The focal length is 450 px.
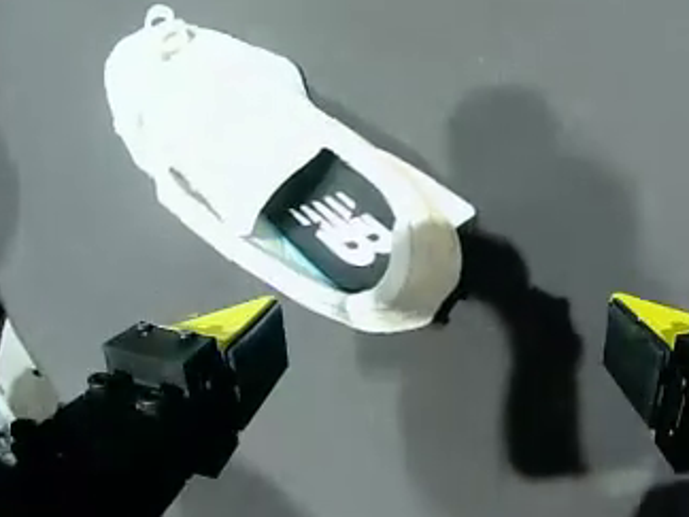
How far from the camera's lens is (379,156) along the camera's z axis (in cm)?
19.7

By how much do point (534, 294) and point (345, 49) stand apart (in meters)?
0.202

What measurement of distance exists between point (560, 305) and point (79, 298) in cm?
39.3

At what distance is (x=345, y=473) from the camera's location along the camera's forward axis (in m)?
0.302

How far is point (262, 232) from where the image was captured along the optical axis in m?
0.235

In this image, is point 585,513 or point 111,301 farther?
point 111,301

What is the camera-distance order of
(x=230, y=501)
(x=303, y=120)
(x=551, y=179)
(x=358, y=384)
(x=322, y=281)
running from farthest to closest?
1. (x=230, y=501)
2. (x=358, y=384)
3. (x=551, y=179)
4. (x=322, y=281)
5. (x=303, y=120)

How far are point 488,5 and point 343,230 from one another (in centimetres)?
17.5

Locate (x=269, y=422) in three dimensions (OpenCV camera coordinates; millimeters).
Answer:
(-59, 122, 317)

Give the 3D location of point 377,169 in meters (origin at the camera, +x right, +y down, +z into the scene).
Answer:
(0.014, -0.039, 0.192)

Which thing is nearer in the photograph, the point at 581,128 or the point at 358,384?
the point at 581,128

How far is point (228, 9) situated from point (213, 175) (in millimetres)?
181

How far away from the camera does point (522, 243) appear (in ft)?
0.843

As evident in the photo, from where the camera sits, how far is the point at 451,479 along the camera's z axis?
281mm

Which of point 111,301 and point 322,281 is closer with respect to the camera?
point 322,281

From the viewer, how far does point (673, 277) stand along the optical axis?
22.9 centimetres

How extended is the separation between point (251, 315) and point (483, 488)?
0.243 metres

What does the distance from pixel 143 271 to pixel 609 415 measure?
0.350 metres

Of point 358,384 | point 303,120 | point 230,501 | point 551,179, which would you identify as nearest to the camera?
point 303,120

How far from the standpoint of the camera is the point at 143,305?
34.3 cm

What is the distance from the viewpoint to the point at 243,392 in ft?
0.350

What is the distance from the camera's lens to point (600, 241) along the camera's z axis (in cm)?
24.2

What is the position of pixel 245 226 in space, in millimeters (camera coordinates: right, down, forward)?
(-46, -13, 208)
